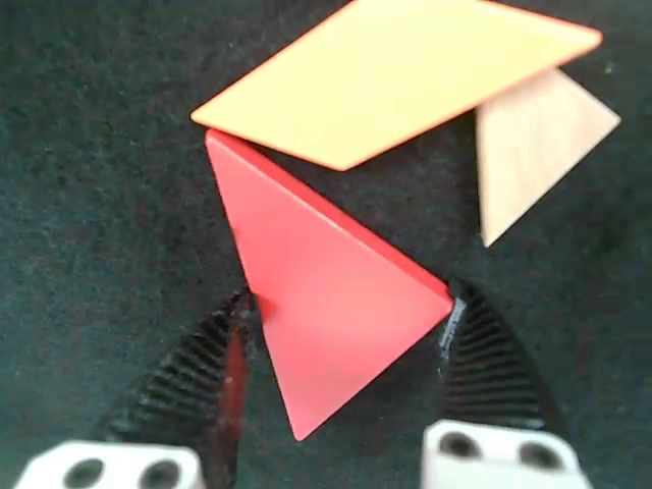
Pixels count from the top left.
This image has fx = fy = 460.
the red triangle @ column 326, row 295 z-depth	0.114 m
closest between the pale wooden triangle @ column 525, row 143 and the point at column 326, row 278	The pale wooden triangle @ column 525, row 143
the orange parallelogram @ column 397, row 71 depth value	0.084 m
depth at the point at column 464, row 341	0.100 m
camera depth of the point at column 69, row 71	0.099 m
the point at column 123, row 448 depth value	0.076 m
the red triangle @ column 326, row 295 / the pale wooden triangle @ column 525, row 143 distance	0.056 m
